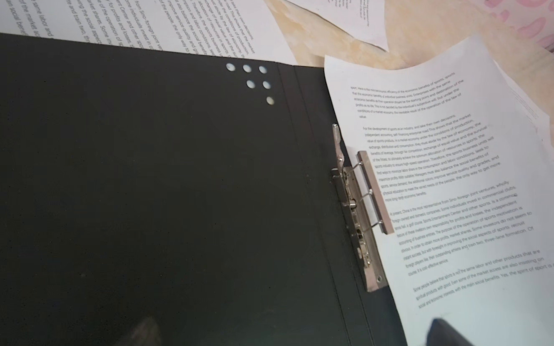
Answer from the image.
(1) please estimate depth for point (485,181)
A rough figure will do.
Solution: 27 cm
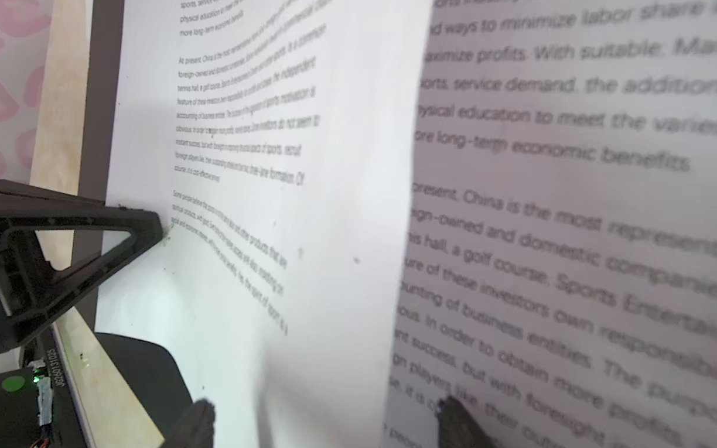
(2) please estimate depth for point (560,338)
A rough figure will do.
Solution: 9 cm
